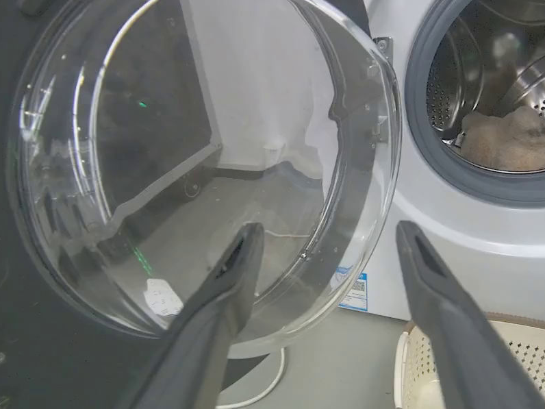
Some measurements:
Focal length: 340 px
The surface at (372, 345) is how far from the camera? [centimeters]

63.6

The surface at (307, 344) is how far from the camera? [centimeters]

67.3

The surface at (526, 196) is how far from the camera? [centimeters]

42.7

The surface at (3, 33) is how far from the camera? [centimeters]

17.6

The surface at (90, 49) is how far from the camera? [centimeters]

20.2

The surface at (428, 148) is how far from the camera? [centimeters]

45.8

